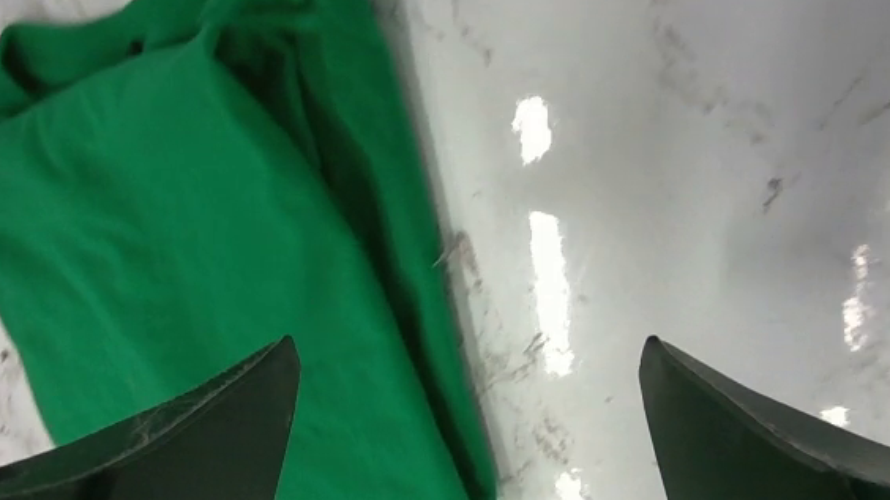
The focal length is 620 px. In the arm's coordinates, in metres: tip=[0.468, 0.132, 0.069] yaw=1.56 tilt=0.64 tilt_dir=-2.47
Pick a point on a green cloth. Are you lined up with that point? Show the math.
Green cloth: at (199, 175)
Where the gripper would land if lowered vertically: (543, 276)
Offset right in the image ≈ -0.106 m
Offset up in the image ≈ 0.029 m
Image right, in the arm's axes = (cos(yaw), sin(yaw)) = (cos(1.56), sin(1.56)) = (0.011, 1.000)
Image up, in the arm's axes = (-sin(yaw), cos(yaw)) = (-1.000, 0.011)
Move = offset right · image right + offset up · image up = -0.106 · (0.011, 1.000) + 0.029 · (-1.000, 0.011) = (-0.030, -0.106) m
Goal = tip + move = (0.468, 0.132) + (-0.030, -0.106) = (0.438, 0.026) m
Distance to move = √((-0.030)² + (-0.106)²) = 0.110 m
Lined up (within 0.02 m)? 0.110 ≥ 0.02, so no
